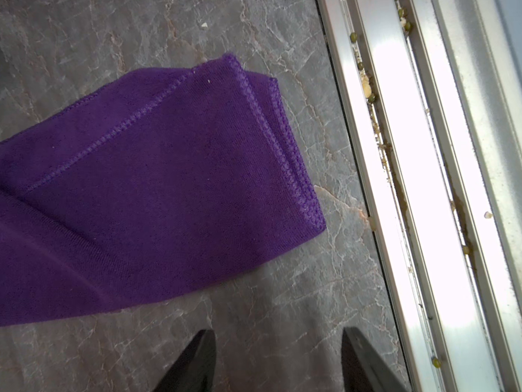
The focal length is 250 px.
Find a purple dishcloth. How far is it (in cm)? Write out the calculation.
Position in the image: (152, 192)
Edge pixels: (72, 105), (141, 303)
Apparent size = √((141 − 72)² + (303 − 105)²) = 210 px
Physical size ≈ 14.9 cm
Distance = focal length × physical size ÷ apparent size = 250 × 14.9 ÷ 210 = 17.7 cm
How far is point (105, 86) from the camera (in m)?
0.188
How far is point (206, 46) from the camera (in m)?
0.175
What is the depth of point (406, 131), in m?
0.149
